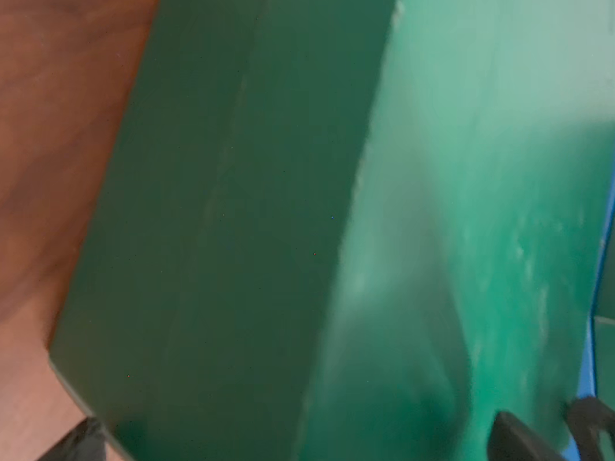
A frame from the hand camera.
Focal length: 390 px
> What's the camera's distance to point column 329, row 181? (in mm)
73
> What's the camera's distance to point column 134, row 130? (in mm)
132
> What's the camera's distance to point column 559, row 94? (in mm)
135
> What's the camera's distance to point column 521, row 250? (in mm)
127
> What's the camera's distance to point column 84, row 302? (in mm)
128
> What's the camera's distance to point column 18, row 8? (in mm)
121
